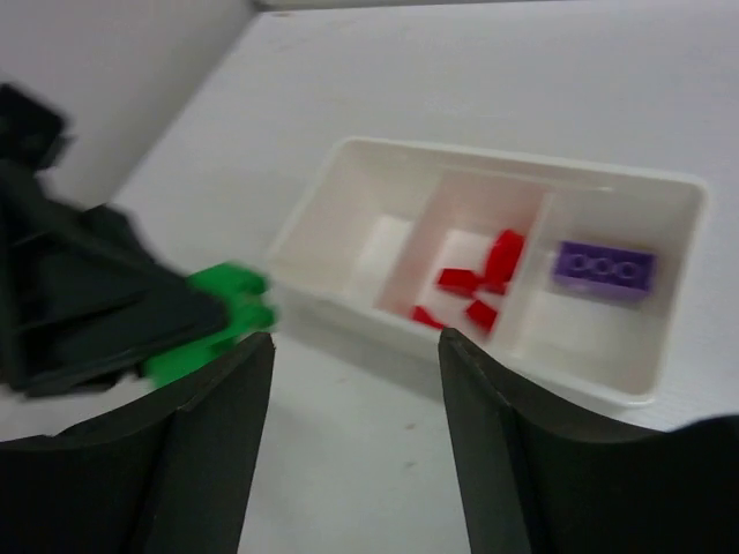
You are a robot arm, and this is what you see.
Is the white tray @ x=394, y=212 placed to the left of the hand? (yes/no)
no
right or left: where does the white tray @ x=394, y=212 have to go to get to the purple brick @ x=619, y=274?
right
gripper goes 20 centimetres forward, fingertips short of the purple brick @ x=619, y=274? (yes/no)
no
